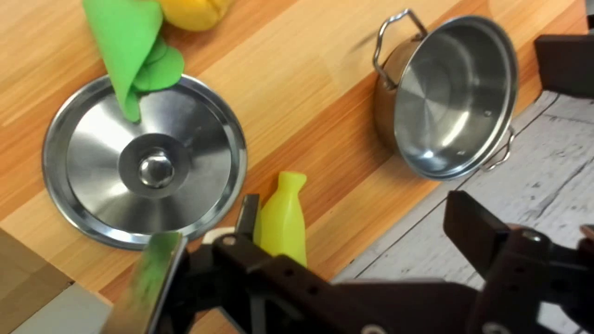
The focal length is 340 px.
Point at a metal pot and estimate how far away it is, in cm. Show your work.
Pixel: (446, 87)
Edges: (375, 91), (515, 100)
Apparent size = √((515 − 375)² + (100 − 91)²) = 140 px
Actual size ≈ 9.2 cm
Depth = focal length × actual size / apparent size = 340 × 9.2 / 140 = 22.3 cm
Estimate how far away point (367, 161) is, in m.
0.23
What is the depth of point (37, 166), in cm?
15.8
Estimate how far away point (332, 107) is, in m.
0.21
